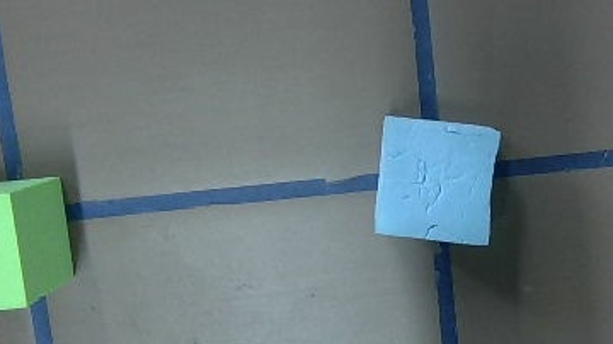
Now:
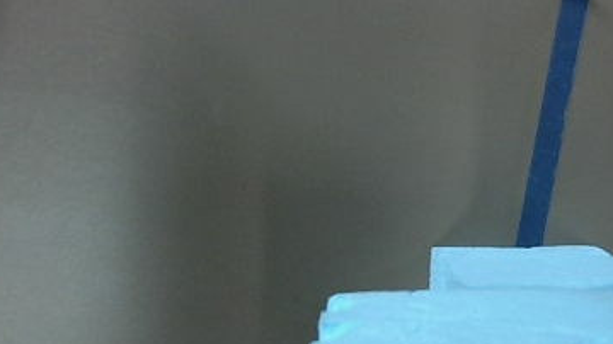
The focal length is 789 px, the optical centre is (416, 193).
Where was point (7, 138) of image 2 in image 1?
out of view
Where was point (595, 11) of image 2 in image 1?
out of view
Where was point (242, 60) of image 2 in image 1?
out of view
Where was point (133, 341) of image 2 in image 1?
[606, 3]
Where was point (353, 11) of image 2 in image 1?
out of view
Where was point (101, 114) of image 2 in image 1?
out of view
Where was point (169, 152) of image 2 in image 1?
out of view
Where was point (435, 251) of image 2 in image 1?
out of view
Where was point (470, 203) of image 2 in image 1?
out of view
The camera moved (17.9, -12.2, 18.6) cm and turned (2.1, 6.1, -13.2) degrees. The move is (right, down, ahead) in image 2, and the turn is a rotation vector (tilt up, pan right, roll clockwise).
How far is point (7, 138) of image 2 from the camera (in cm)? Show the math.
In image 1: out of view, so can't triangulate
Estimated depth ≈ 26.4 cm
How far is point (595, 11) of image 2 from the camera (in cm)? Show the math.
In image 1: out of view, so can't triangulate
Estimated depth ≈ 27.9 cm
